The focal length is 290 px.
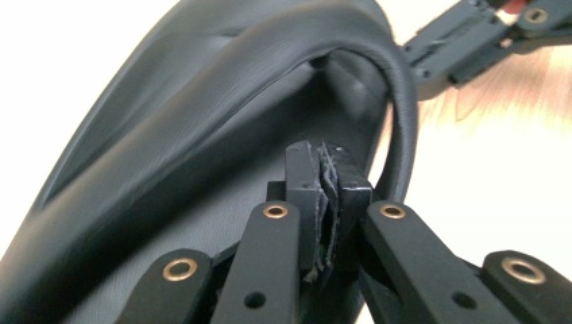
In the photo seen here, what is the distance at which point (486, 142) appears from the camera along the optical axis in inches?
6.93

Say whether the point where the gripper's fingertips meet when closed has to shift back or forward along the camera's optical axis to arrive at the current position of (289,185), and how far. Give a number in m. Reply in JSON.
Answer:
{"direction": "back", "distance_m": 0.031}

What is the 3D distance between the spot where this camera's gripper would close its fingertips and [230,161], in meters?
0.040

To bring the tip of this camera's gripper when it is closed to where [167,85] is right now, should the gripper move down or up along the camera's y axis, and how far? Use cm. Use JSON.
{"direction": "up", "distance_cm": 3.8}

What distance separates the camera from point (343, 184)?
3.18 inches

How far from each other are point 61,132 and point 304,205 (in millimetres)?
109

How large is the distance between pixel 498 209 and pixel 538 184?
3.9 centimetres

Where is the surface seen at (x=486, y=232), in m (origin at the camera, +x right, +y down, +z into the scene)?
(0.108, 0.038, 0.157)

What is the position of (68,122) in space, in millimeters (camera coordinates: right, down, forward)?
(-92, -17, 122)

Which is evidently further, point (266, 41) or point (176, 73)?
point (176, 73)

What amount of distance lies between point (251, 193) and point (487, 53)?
0.107 meters

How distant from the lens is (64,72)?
0.128 meters

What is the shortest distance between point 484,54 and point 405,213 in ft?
0.268

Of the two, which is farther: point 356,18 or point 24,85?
point 24,85

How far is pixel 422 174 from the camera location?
0.158m

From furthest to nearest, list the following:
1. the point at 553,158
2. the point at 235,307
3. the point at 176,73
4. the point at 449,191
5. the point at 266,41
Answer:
1. the point at 553,158
2. the point at 449,191
3. the point at 176,73
4. the point at 266,41
5. the point at 235,307

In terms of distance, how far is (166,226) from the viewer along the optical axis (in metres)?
0.102

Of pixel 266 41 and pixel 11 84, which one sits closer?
pixel 266 41

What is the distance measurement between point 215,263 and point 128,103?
0.098 metres

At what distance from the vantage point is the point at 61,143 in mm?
119

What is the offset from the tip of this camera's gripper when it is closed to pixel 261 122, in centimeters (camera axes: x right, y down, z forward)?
(-2.1, -2.0, 2.1)

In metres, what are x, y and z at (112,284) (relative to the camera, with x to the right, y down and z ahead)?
(-0.056, 0.039, 0.093)

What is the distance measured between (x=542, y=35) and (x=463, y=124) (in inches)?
3.04

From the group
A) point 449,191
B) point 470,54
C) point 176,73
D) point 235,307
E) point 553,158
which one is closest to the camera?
point 235,307

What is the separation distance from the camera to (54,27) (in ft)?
0.434

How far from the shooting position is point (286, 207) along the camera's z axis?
0.076 metres

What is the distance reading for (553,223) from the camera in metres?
0.170
